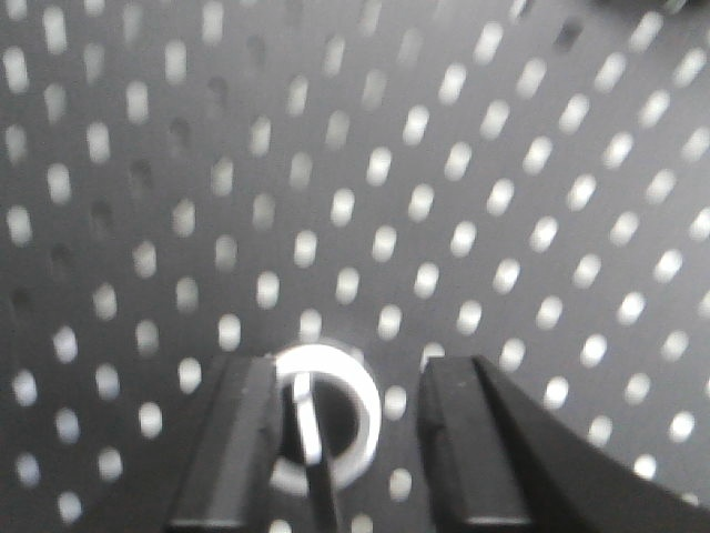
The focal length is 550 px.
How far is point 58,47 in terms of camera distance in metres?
0.153

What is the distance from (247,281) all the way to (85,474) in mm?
69

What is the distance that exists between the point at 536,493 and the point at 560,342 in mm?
94

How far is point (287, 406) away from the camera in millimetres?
143

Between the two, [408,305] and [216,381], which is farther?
[408,305]

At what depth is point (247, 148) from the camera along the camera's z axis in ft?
0.533

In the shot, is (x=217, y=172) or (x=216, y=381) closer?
(x=216, y=381)

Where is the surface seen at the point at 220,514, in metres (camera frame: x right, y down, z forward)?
(-0.017, 0.034, 0.071)

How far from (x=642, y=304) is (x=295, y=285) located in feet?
0.328

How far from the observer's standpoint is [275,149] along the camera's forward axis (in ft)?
0.533

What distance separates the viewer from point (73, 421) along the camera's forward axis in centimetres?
15.2

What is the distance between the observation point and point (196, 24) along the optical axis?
0.154 metres

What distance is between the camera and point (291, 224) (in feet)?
0.523

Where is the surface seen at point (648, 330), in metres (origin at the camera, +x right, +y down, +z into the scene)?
(0.085, 0.023, 0.159)

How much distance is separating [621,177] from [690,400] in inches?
2.65

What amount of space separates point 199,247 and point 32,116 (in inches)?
2.27

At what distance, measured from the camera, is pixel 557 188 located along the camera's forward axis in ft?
0.521

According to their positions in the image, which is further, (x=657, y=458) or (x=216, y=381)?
(x=657, y=458)

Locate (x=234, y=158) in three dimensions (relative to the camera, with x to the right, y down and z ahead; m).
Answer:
(-0.035, -0.027, 0.162)

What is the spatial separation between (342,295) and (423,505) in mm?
72

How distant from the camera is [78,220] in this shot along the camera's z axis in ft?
0.509
